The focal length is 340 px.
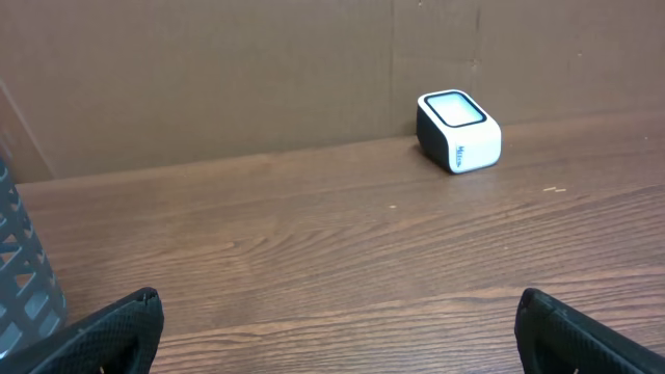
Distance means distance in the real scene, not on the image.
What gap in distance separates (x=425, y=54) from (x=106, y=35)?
0.52m

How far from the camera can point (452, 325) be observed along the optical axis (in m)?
0.28

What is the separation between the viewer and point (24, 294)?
0.738 ft

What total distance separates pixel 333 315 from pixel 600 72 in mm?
671

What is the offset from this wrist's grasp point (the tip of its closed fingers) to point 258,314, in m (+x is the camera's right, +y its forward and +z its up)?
(-0.068, 0.208, -0.080)

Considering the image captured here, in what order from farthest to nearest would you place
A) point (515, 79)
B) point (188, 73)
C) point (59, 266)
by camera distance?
1. point (515, 79)
2. point (188, 73)
3. point (59, 266)

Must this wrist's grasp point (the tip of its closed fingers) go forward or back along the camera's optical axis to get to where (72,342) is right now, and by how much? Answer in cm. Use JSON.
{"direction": "back", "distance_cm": 3.3}

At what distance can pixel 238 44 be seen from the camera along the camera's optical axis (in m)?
0.54

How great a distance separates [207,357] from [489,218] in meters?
0.33

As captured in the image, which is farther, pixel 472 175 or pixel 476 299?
pixel 472 175

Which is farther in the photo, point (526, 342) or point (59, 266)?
point (59, 266)

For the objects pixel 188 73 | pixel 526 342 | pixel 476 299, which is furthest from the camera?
pixel 188 73

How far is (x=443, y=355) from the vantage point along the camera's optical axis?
255 mm

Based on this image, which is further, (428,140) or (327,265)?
(428,140)

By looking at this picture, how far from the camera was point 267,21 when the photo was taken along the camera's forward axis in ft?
1.74

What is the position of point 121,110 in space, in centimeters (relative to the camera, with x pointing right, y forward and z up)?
(-37.2, 58.5, 13.5)

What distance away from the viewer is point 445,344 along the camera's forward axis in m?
0.26

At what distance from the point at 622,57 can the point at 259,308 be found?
0.75 m

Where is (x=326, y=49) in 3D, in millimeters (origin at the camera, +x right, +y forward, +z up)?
(-12, 558, 230)

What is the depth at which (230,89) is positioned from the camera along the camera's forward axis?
1.901ft

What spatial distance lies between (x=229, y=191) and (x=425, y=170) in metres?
0.30

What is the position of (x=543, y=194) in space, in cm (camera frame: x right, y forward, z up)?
(26.9, 43.0, -0.9)

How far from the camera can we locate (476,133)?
477 mm

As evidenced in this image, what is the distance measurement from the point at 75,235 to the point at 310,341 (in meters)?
0.37

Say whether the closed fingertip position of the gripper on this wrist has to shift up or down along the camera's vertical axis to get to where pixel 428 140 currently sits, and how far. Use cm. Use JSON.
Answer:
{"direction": "up", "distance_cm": 10.7}

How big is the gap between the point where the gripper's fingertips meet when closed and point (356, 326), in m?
0.21

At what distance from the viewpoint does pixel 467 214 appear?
406 millimetres
